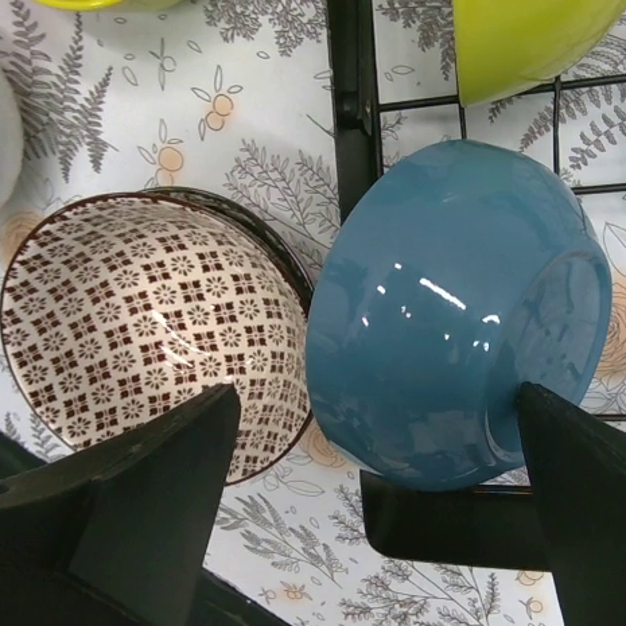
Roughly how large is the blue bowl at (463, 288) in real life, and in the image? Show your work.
Real span: about 10.1 cm
Opposite edges: (381, 475), (537, 163)
Span in pixels = sqrt((537 - 381)^2 + (475 - 163)^2) = 349 px
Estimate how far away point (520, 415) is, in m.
0.146
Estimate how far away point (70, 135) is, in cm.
25.6
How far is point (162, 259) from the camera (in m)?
0.223
